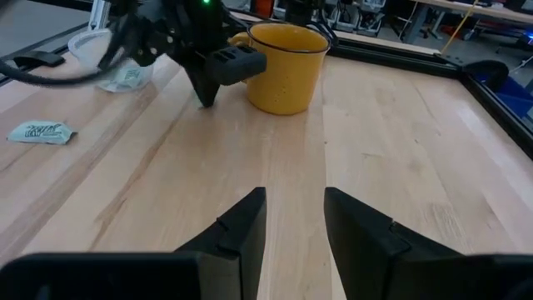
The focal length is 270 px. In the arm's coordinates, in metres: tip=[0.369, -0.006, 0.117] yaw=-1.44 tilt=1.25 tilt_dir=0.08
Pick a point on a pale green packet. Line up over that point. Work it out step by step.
Pale green packet: pixel (34, 132)
Going straight down, the gripper lands: below the image
Offset right in the image ≈ -0.243 m
Offset up in the image ≈ 0.160 m
Image right, in the arm's axes = (cos(yaw), sin(yaw)) = (cos(-1.44), sin(-1.44)) = (0.130, -0.991)
Image up, in the arm's axes = (-sin(yaw), cos(yaw)) = (0.991, 0.130)
Move = offset right · image right + offset up · image up = -0.243 · (0.130, -0.991) + 0.160 · (0.991, 0.130) = (0.127, 0.262) m
New position = tip + move = (0.369, -0.006) + (0.127, 0.262) = (0.496, 0.256) m
Distance to move = √(0.127² + 0.262²) = 0.291 m
Lined up before moving (within 0.02 m)? 0.291 ≥ 0.02, so no
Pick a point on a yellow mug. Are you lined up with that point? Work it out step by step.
Yellow mug: pixel (275, 87)
Going straight down, the gripper lands: below the image
Offset right in the image ≈ 0.008 m
Offset up in the image ≈ 0.248 m
Image right, in the arm's axes = (cos(yaw), sin(yaw)) = (cos(-1.44), sin(-1.44)) = (0.130, -0.991)
Image up, in the arm's axes = (-sin(yaw), cos(yaw)) = (0.991, 0.130)
Move = offset right · image right + offset up · image up = 0.008 · (0.130, -0.991) + 0.248 · (0.991, 0.130) = (0.247, 0.024) m
New position = tip + move = (0.369, -0.006) + (0.247, 0.024) = (0.616, 0.018) m
Distance to move = √(0.247² + 0.024²) = 0.248 m
Lined up (within 0.02 m)? 0.248 ≥ 0.02, so no
